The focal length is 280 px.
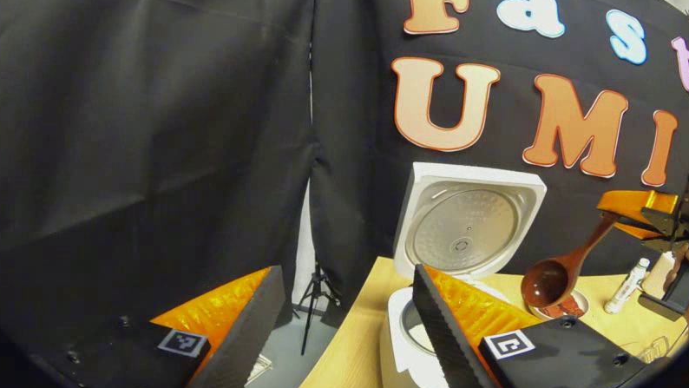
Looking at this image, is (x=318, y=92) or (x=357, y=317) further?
(x=318, y=92)

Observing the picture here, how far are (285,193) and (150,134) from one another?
551mm

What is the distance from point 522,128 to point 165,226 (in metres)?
0.942

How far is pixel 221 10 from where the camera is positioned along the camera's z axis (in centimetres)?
42.7

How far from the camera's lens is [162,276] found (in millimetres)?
462

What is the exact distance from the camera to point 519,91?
64.2cm

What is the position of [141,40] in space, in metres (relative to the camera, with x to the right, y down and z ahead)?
(-0.331, -0.261, 0.288)

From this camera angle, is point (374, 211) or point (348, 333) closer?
point (348, 333)

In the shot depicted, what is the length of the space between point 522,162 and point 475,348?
81.3cm

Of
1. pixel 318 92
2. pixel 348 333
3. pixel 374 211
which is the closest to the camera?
pixel 348 333

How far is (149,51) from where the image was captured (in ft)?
1.028

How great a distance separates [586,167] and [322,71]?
0.964m

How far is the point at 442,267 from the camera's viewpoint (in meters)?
0.489

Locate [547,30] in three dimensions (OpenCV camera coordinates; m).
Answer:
(0.620, -0.531, 0.527)

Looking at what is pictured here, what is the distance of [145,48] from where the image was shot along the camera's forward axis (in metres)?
0.302

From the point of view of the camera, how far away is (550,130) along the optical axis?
0.633m

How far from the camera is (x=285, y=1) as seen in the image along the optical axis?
628mm

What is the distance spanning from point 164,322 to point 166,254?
1.588 feet

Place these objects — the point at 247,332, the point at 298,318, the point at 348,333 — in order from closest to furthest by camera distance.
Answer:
the point at 247,332 → the point at 348,333 → the point at 298,318

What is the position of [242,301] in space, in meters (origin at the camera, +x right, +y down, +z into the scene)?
(-0.046, 0.057, 0.113)

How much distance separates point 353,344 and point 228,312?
1.694 feet

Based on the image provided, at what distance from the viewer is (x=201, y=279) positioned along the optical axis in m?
0.582

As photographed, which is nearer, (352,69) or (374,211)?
(352,69)
